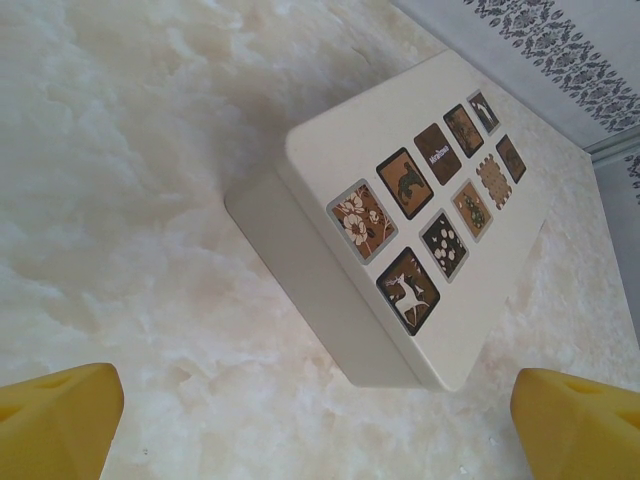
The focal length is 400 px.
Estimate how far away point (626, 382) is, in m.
0.565
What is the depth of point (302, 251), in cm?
23.6
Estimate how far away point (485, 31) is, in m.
0.562
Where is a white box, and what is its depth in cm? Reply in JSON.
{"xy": [331, 290], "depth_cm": 23.9}
